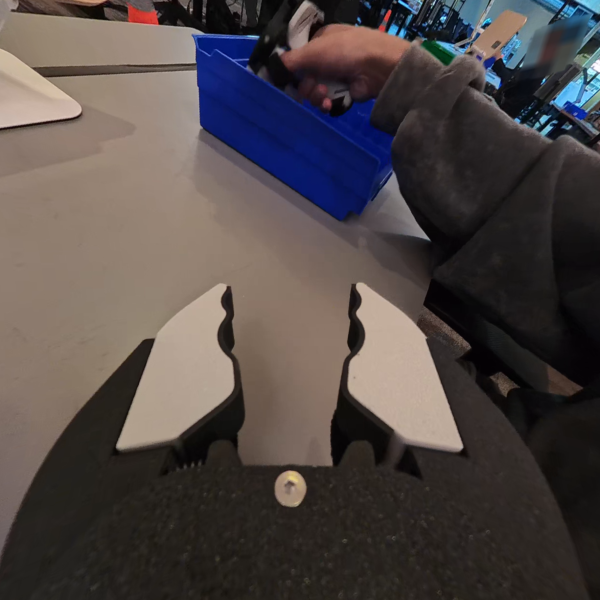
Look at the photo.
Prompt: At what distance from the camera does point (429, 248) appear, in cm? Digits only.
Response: 44.9

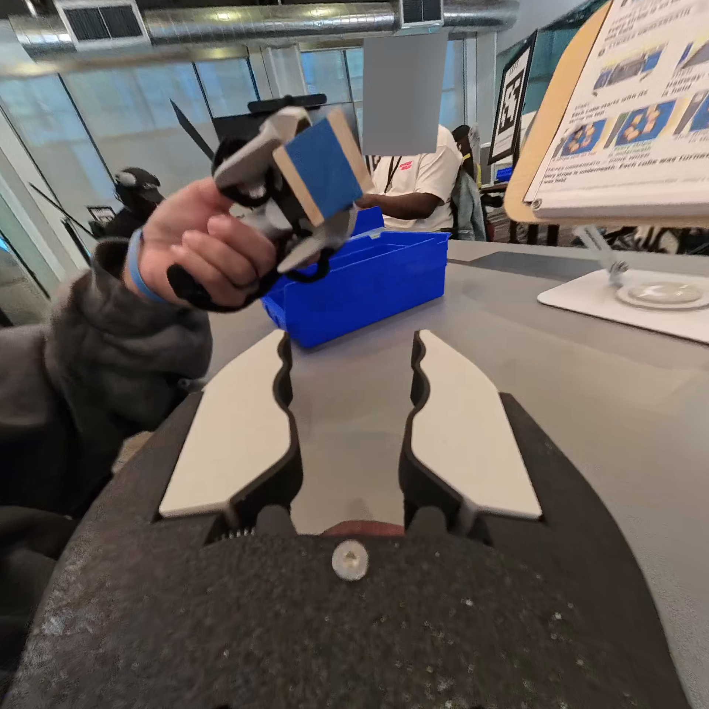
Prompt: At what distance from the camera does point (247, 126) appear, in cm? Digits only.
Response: 329.1

